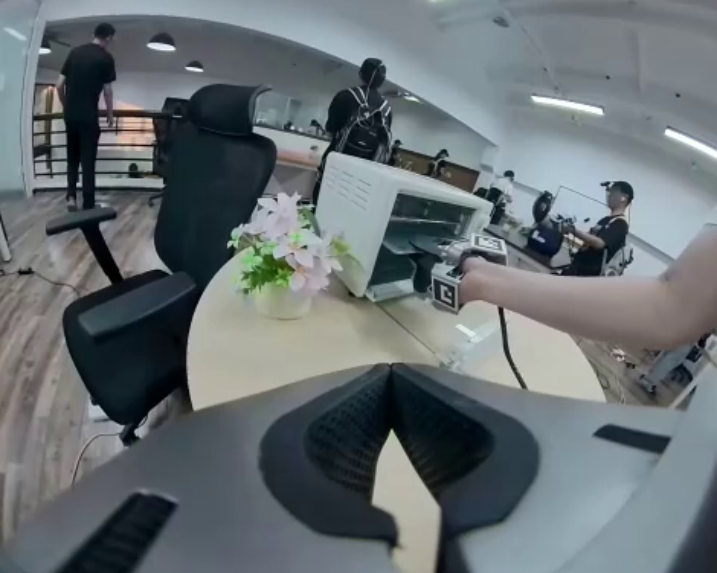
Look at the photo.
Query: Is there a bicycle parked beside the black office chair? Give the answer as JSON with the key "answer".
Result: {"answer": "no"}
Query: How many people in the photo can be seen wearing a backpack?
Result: One person
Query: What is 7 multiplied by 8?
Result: 7 multiplied by 8 is 56.
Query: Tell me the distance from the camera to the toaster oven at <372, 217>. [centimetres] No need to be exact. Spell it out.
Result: forty-one centimetres
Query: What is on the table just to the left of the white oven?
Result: A pot of pale pink flowers is on the table to the left of the oven.
